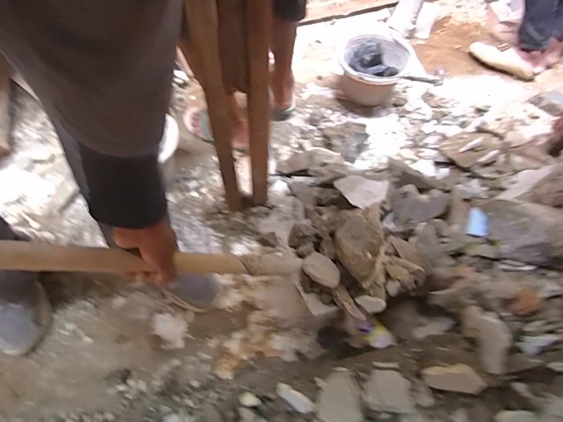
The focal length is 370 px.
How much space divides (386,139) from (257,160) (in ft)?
1.672

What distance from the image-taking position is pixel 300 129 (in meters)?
1.195

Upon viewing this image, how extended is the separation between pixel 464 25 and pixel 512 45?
22.2 centimetres

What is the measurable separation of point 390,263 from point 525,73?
1.125 meters

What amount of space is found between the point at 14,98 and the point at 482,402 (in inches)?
60.18

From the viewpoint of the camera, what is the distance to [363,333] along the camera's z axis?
793 millimetres

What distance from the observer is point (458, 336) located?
2.365ft

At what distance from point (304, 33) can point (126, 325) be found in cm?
121.1

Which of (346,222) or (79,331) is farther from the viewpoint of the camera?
(79,331)

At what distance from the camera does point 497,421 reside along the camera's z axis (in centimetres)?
74.6

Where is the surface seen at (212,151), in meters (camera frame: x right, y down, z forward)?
(-0.211, -0.181, 1.143)

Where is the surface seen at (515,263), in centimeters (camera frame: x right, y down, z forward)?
(48.7, 11.0, 75.5)

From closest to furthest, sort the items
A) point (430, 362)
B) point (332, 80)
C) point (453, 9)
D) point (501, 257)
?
point (430, 362) < point (501, 257) < point (332, 80) < point (453, 9)

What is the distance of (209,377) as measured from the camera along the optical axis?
0.824 metres

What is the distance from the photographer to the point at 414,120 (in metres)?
1.246

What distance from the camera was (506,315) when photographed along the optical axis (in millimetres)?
733

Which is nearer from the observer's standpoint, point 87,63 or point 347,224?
point 87,63

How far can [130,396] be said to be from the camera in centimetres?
79.6

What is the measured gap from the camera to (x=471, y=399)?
787mm

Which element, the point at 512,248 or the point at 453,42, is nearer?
the point at 512,248

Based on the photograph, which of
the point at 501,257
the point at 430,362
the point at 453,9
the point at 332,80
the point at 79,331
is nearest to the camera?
the point at 430,362

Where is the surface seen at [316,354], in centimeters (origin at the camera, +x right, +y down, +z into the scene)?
(8.3, 33.7, 86.6)

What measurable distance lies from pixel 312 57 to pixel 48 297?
115.6 centimetres
